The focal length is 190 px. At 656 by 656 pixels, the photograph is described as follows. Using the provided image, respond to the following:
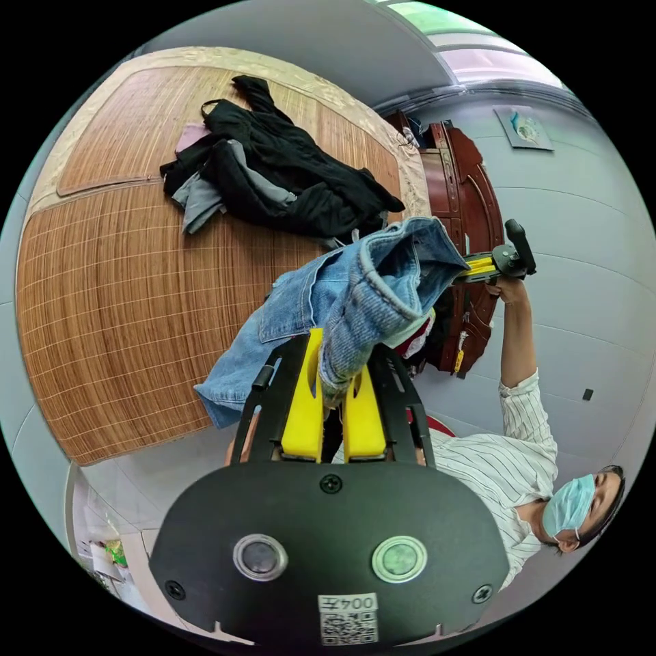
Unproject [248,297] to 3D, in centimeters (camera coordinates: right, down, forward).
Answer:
(-36.9, -16.7, 81.5)

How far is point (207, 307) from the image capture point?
0.69m

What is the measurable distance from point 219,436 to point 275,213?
1038 mm

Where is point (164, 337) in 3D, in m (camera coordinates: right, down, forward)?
(-0.650, 0.013, 0.586)

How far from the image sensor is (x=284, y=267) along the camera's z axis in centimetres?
91.9

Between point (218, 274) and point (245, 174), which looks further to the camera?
point (218, 274)

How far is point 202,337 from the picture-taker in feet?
2.29

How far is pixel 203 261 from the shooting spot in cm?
65.0

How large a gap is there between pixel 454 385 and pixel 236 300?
10.252 feet

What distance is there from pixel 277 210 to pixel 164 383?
0.84 m

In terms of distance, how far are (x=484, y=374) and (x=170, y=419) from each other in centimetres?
340.2

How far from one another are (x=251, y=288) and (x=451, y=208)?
2555 millimetres

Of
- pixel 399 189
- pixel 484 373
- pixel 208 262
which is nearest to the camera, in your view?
pixel 208 262

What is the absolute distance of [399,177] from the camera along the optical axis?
1661mm

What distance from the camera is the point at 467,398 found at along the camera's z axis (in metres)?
2.48

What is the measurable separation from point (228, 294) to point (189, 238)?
0.952ft

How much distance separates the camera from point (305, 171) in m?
0.77

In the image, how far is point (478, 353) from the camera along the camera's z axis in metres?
2.13

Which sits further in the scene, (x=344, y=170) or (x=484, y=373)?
(x=484, y=373)

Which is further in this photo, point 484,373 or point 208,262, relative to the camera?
point 484,373

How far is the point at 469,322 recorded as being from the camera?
6.676 feet

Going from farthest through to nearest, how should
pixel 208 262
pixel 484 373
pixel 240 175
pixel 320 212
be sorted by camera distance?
pixel 484 373 → pixel 320 212 → pixel 208 262 → pixel 240 175

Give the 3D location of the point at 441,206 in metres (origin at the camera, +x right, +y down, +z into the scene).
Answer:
(1.438, -1.650, 1.901)
